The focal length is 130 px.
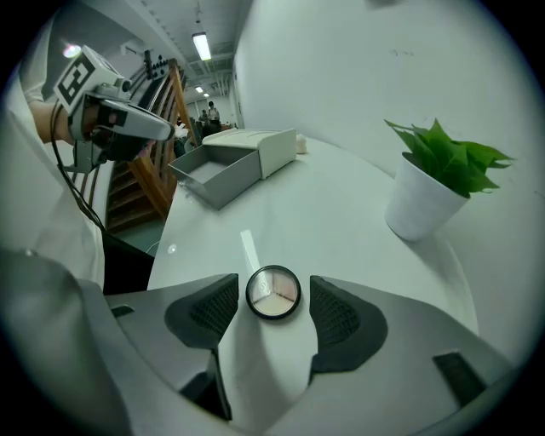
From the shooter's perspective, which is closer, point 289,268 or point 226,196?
point 289,268

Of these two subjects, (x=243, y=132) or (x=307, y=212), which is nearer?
(x=307, y=212)

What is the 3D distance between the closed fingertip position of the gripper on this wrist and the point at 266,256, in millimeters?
44

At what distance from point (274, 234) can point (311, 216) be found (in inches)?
2.46

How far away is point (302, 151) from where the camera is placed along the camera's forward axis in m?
0.36

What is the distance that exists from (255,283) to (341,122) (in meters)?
0.53

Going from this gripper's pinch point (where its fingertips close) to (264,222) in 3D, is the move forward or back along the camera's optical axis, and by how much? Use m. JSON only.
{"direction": "forward", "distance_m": 0.082}

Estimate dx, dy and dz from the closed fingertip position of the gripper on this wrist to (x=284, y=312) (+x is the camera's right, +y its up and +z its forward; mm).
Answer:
(17, -28, -13)

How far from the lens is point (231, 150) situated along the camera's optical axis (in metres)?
0.28

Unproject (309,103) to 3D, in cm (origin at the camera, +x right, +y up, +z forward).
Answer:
(16.6, 51.3, 46.8)

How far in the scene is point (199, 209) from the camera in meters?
0.22

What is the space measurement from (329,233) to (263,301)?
0.12 metres

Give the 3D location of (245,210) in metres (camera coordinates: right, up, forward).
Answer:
(-0.045, 0.009, 0.210)

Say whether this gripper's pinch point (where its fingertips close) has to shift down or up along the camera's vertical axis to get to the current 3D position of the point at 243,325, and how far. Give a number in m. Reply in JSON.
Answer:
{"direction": "down", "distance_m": 0.052}

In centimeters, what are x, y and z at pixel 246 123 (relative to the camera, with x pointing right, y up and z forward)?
(-51.4, 179.0, 217.9)

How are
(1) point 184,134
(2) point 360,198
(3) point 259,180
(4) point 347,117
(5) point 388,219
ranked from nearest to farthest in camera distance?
(5) point 388,219 → (2) point 360,198 → (3) point 259,180 → (4) point 347,117 → (1) point 184,134

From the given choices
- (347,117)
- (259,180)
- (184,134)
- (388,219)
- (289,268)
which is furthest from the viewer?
(184,134)

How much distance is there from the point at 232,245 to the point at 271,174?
18.7cm

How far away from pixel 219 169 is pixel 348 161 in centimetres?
36.6

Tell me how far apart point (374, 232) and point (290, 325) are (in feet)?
0.53

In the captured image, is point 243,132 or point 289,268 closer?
point 289,268

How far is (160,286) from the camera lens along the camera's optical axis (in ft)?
0.41

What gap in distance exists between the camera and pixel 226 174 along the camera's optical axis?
0.649 ft

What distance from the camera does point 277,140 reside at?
255 millimetres

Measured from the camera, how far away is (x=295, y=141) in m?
0.31

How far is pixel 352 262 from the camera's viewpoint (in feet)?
0.44

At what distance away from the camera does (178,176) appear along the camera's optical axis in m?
0.27
